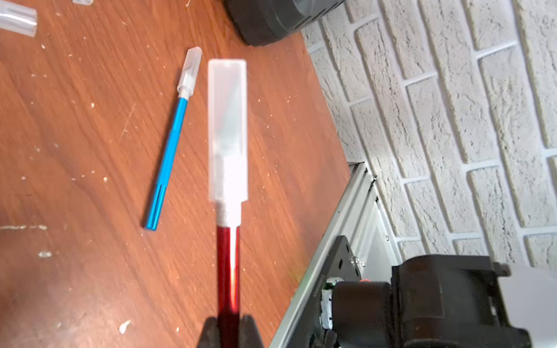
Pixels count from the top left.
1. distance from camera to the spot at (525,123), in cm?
48.7 cm.
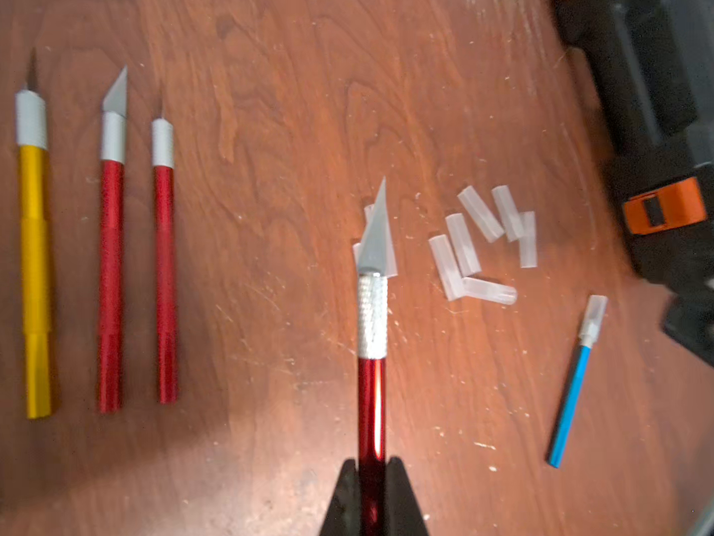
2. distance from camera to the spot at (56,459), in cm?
13.0 cm.
